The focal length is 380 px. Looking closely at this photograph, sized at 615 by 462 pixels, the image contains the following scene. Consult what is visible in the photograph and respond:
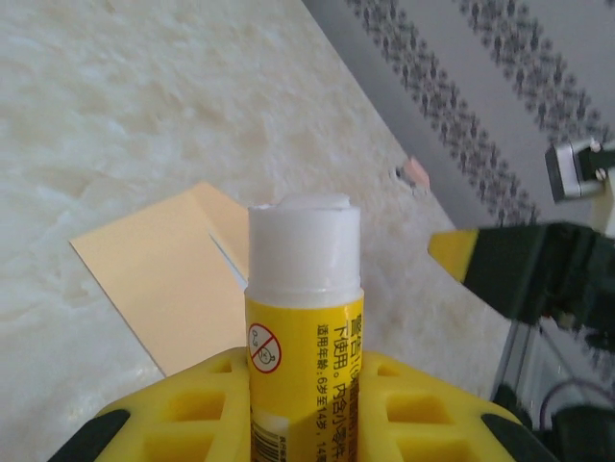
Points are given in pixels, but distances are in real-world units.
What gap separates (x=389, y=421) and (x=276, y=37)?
1.890ft

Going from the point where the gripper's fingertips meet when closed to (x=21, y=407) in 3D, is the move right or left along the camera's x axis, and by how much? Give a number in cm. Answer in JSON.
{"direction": "left", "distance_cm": 16.1}

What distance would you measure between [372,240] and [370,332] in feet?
0.403

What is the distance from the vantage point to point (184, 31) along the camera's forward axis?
1.405ft

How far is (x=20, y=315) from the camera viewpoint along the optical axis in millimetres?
232

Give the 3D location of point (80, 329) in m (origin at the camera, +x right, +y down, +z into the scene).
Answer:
(-0.146, 0.063, 0.248)

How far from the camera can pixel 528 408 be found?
548 mm

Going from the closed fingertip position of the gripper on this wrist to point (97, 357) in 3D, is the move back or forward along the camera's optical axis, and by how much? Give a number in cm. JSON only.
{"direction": "forward", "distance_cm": 15.4}

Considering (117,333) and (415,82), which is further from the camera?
(415,82)

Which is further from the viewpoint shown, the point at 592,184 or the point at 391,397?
the point at 592,184

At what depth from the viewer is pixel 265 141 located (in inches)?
17.17

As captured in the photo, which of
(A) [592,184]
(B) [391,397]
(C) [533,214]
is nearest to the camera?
(B) [391,397]

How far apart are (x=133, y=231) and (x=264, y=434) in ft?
0.846

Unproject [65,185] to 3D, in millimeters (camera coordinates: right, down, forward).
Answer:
(-176, -36, 280)

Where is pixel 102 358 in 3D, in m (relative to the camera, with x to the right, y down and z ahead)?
(-0.132, 0.082, 0.249)

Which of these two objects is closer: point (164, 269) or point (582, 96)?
point (164, 269)

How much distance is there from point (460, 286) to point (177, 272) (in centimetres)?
43.5

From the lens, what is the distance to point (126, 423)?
6.1cm

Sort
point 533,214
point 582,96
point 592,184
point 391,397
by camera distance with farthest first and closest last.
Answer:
point 533,214
point 582,96
point 592,184
point 391,397

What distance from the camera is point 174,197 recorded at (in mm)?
333

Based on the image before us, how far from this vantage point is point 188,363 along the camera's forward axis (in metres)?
0.281

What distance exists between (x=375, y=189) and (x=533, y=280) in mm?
336

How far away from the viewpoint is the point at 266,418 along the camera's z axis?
2.96 inches

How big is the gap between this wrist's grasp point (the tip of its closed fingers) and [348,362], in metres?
0.022

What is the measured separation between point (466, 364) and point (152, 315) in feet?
1.349

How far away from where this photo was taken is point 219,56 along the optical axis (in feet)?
1.470

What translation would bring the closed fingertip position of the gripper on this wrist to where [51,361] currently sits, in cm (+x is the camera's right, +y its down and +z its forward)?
(-15.5, 4.4, 13.8)
